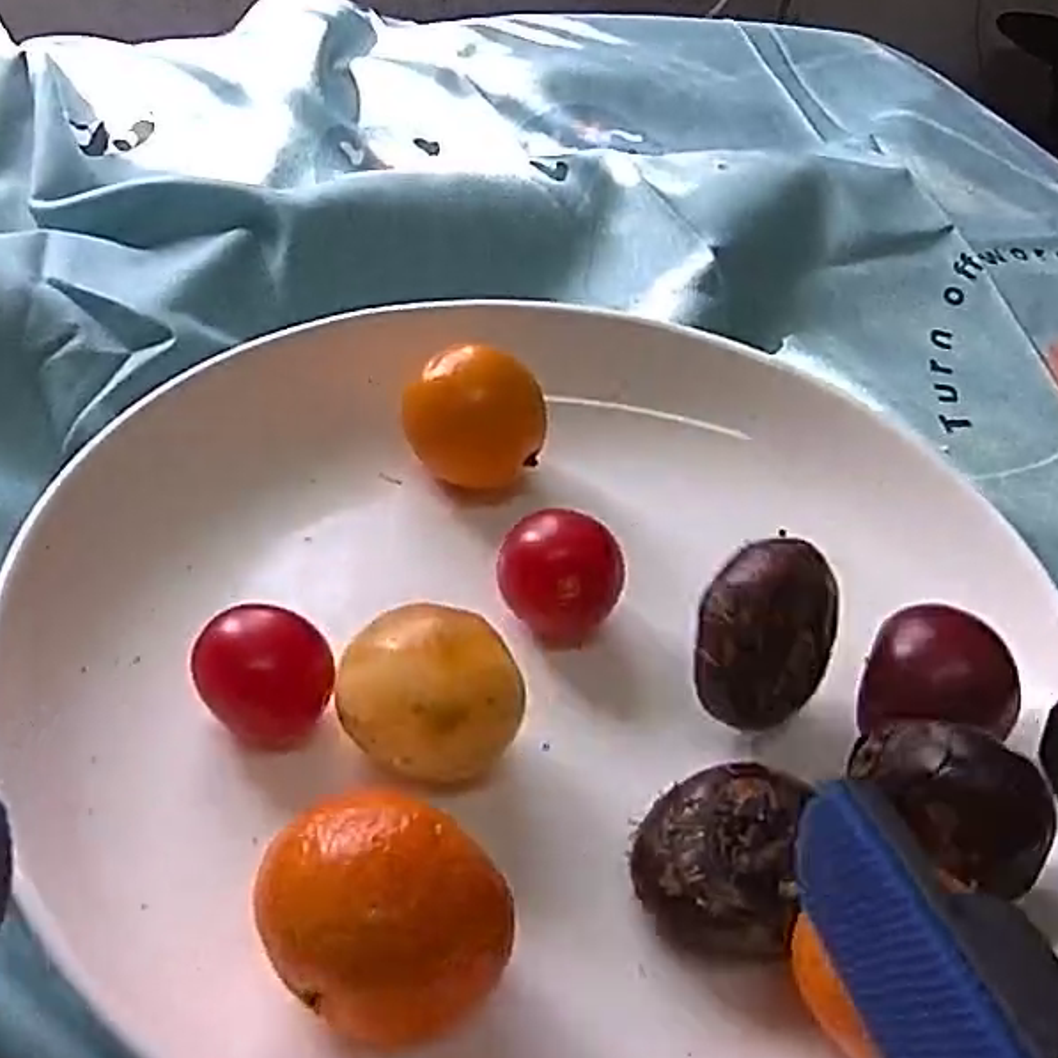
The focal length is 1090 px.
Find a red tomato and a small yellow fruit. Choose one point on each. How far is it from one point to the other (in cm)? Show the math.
Red tomato: at (562, 573), depth ≈ 24.5 cm
Small yellow fruit: at (424, 693), depth ≈ 21.4 cm
Gap in the image plane ≈ 3.8 cm
Depth gap = 24.5 − 21.4 = 3.1 cm
Total distance = √(gap in the image plane² + depth gap²) = √(3.8² + 3.1²) = 4.9 cm
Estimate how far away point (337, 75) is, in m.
0.500
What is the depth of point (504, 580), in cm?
25.2
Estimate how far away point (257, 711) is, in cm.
22.2
